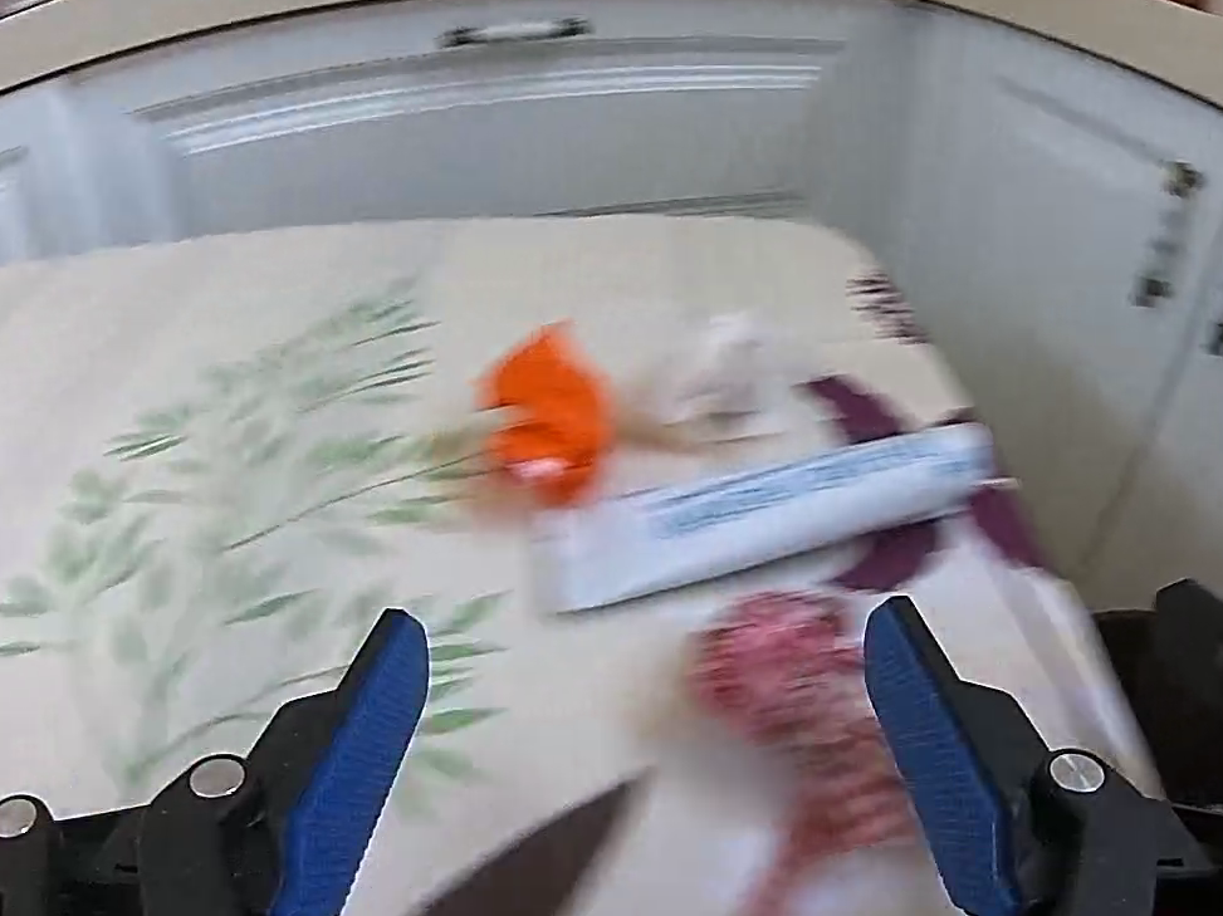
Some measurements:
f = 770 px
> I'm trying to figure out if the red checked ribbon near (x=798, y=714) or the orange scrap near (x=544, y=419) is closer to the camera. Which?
red checked ribbon
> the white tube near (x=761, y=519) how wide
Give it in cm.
2.9
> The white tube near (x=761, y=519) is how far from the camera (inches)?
8.5
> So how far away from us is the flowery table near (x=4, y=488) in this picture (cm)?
23.5
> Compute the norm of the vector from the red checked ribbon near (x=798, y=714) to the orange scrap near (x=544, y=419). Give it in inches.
4.7
